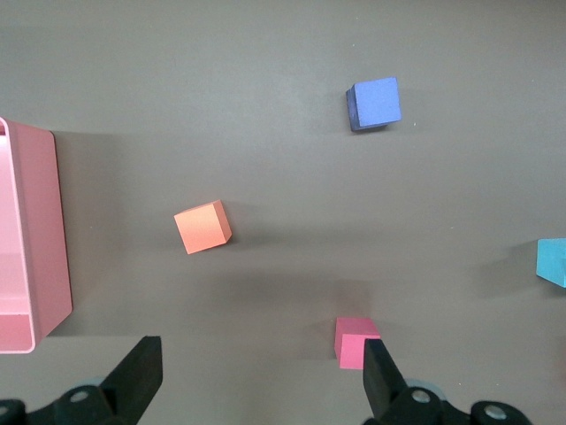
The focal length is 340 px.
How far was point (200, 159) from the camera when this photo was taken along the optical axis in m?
0.536

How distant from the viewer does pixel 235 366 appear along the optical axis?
23.47 inches

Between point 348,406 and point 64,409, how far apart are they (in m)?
0.615

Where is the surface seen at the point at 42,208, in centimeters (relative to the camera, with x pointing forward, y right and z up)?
(49.2, -35.3, 1.1)

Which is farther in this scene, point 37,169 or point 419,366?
point 419,366

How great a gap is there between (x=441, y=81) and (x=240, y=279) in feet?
1.455

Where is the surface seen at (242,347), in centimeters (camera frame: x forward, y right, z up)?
(59.0, -7.4, -22.6)

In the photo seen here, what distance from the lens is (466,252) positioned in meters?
0.567

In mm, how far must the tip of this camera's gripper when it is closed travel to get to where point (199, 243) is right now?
351

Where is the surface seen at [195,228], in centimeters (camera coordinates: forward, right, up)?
(49.2, -12.9, -1.8)

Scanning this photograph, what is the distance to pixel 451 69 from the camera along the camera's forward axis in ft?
1.701

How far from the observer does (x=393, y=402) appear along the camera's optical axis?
0.108 m

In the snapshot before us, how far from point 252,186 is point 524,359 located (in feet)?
1.855

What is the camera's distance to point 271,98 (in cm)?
52.2

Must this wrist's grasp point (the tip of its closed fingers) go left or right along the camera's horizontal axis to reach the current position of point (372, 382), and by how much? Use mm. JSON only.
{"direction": "right", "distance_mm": 45}

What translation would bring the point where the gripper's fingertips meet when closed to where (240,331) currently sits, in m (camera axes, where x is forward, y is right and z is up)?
(0.421, -0.066, -0.135)

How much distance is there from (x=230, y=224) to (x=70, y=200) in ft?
0.849

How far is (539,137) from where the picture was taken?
53.7 cm

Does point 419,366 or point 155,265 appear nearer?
point 155,265

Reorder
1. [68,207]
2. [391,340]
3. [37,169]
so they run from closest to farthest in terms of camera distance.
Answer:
[37,169] < [68,207] < [391,340]

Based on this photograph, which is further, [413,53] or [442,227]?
[442,227]

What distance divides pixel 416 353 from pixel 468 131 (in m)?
0.383

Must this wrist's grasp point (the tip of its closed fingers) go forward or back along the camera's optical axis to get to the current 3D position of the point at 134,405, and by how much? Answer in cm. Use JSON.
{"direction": "back", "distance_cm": 4.0}

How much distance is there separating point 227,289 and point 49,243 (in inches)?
10.93

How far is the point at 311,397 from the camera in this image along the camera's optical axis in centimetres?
60.8

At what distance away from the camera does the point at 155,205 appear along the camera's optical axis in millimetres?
548

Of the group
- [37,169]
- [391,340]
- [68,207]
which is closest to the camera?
[37,169]
